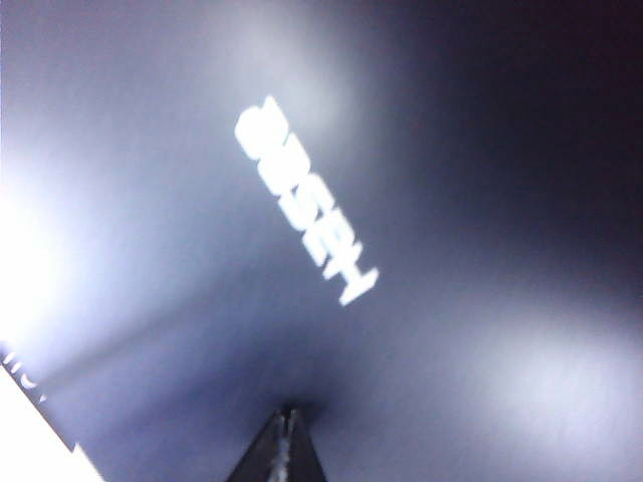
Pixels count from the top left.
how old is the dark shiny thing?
can't tell from a photo
How much distance separates the camera from the dark outer shell near (452, 201)?
about 15.5 cm
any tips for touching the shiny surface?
go gently, avoid scratching it
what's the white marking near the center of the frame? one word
text
distance from point (551, 461) to the dark outer shell near (452, 201)?
about 10.2 cm
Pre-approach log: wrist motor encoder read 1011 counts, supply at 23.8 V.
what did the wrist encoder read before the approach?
1011 counts
